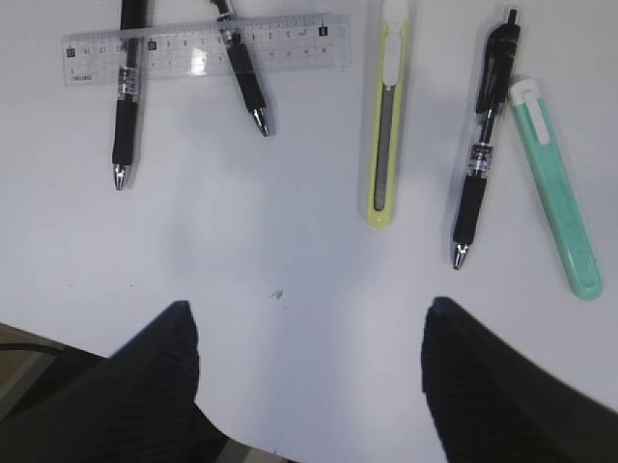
<question>Held up as a printed transparency and seen from its printed side, which side of the mint-green pen seen at (554, 193) would the yellow knife seen at (387, 124) be on, right or left?</question>
<answer>Left.</answer>
<question>To stop the yellow knife seen at (387, 124) from being pushed sideways into the mint-green pen seen at (554, 193), which side of the yellow knife seen at (387, 124) should a stopper go on, left or right, as the camera sees it?</question>
<answer>Right.</answer>
